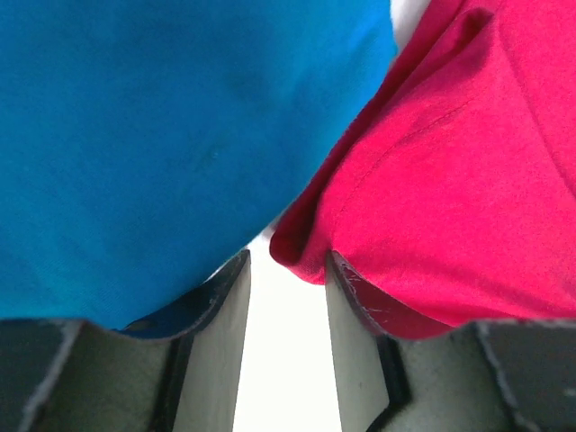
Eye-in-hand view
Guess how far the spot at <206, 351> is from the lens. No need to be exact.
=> 7 cm
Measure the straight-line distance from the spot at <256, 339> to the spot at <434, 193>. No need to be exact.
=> 11 cm
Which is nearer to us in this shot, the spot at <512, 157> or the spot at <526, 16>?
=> the spot at <526, 16>
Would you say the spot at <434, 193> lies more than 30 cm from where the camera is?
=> no
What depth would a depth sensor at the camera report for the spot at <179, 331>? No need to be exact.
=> 7 cm
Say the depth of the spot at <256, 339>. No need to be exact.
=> 17 cm
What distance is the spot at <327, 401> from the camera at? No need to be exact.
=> 20 cm
